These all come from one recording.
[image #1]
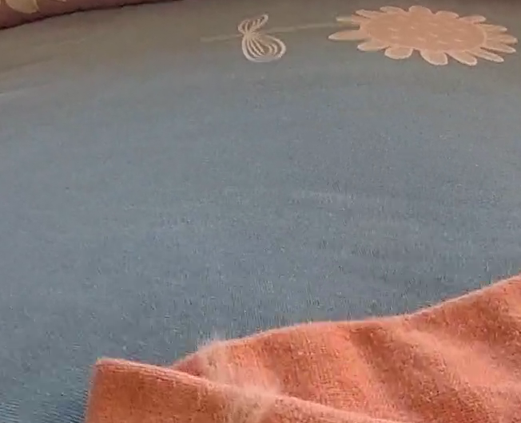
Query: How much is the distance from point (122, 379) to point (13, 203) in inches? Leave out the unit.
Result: 7.3
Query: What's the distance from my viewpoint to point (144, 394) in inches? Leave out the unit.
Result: 7.0
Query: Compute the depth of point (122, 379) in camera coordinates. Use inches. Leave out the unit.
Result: 7.2
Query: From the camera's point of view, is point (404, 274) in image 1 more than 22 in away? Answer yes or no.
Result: No.
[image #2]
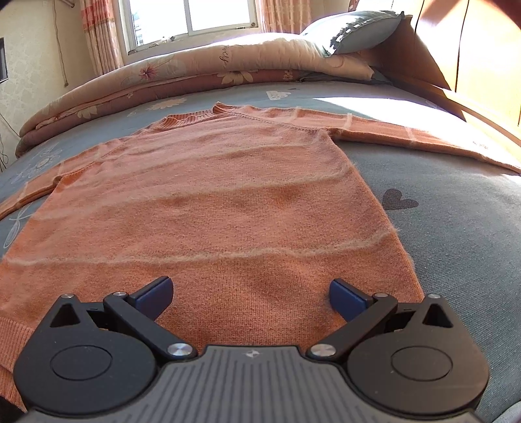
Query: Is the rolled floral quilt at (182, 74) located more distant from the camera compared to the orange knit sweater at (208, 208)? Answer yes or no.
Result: Yes.
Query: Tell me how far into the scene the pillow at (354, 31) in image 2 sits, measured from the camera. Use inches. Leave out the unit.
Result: 24.9
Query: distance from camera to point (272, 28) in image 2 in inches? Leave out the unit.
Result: 66.6
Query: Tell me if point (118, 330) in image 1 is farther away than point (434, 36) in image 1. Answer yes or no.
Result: No.
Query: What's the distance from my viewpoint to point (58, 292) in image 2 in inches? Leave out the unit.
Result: 6.4
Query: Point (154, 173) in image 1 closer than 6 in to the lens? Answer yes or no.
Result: No.
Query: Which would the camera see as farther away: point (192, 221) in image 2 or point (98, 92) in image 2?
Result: point (98, 92) in image 2
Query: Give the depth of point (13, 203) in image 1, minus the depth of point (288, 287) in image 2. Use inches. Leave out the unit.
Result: 6.9
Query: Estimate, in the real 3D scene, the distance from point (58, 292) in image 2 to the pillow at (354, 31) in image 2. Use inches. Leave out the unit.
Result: 42.3
